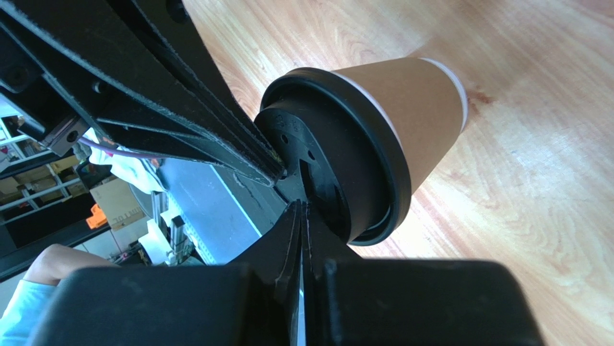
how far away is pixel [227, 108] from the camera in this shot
About 12.5 cm.
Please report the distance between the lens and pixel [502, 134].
Looks like 17.1 cm.
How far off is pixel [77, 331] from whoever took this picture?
I'd estimate 3.0 cm.
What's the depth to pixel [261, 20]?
Approximately 27.7 cm.
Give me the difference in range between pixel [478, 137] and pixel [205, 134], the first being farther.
Approximately 5.8 cm.
